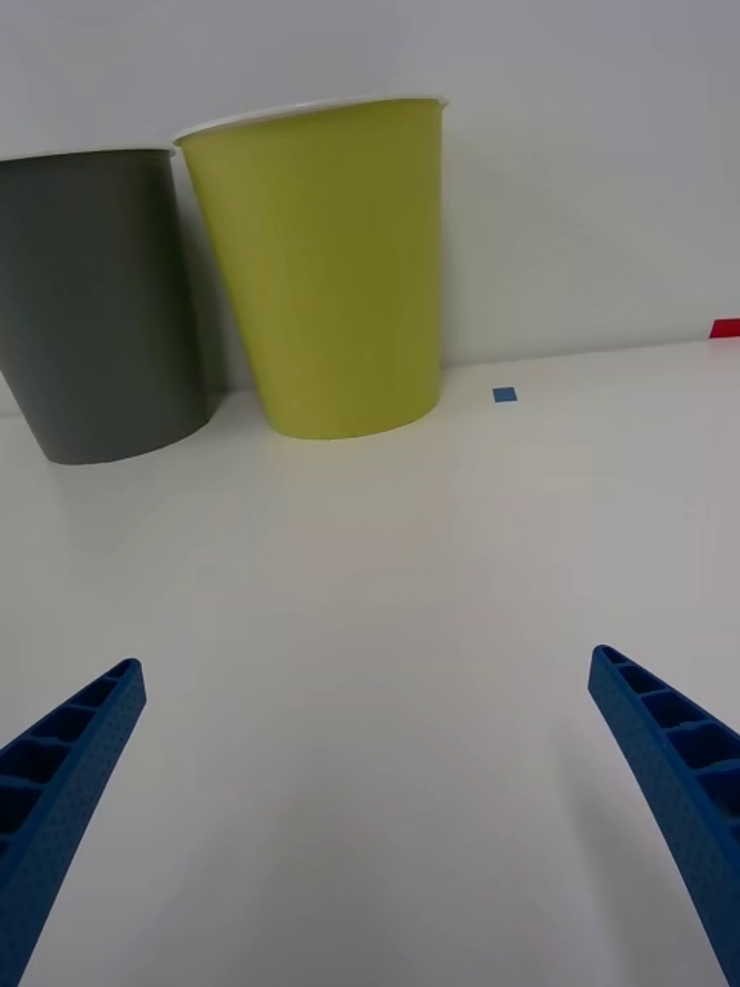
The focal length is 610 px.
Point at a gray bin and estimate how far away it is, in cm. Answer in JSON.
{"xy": [99, 320], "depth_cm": 46.1}
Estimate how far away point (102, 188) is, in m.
0.422
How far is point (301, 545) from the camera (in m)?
0.350
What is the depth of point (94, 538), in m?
0.392
